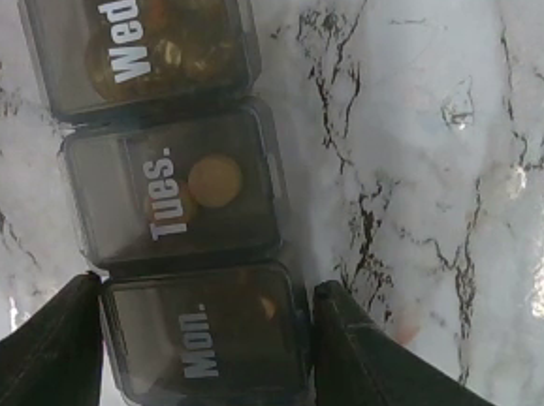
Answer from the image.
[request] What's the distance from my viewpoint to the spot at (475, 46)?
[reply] Around 5.5in.
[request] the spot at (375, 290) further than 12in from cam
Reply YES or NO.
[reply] NO
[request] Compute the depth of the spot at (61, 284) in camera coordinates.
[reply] Somewhere near 6.6in.
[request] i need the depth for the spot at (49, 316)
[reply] About 4.8in from the camera.
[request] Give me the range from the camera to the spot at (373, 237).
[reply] About 6.0in from the camera.
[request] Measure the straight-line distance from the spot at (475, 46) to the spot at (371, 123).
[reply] Roughly 0.9in.
